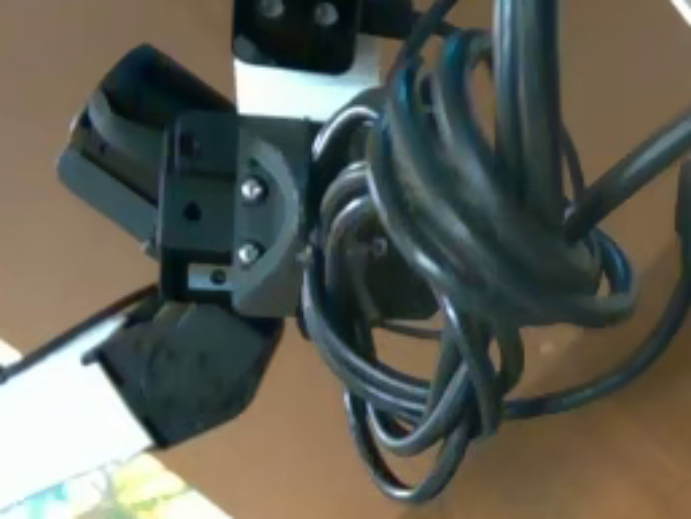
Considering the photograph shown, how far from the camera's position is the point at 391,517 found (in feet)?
3.646

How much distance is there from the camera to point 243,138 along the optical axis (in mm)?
306

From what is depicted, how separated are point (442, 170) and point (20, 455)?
1.073 feet

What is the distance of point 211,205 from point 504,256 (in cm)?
16.3

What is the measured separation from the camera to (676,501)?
69.0 centimetres

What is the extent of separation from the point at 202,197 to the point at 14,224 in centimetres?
76.8

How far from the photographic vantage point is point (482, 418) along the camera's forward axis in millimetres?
217

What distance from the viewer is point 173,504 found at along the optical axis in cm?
295.9

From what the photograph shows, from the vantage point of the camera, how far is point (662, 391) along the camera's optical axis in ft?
2.736

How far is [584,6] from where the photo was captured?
104.2 cm

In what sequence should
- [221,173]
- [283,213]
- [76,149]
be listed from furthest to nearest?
[76,149] → [221,173] → [283,213]

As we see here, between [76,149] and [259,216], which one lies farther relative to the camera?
[76,149]

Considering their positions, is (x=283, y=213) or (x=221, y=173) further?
(x=221, y=173)

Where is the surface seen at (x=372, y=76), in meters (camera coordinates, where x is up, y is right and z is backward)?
(0.066, 0.011, -0.325)

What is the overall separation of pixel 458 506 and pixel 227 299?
2.433 ft

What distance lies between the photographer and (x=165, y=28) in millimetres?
1013

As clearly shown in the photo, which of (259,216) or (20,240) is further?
(20,240)

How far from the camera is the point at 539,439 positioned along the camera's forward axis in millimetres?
968

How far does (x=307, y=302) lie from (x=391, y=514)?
2.981ft

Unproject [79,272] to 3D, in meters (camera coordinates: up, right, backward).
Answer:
(-0.016, -0.283, -1.042)

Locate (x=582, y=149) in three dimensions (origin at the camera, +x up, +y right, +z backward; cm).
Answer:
(13.8, 29.4, -106.2)

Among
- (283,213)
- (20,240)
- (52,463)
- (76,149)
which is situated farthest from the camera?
(20,240)

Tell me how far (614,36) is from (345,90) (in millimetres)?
826
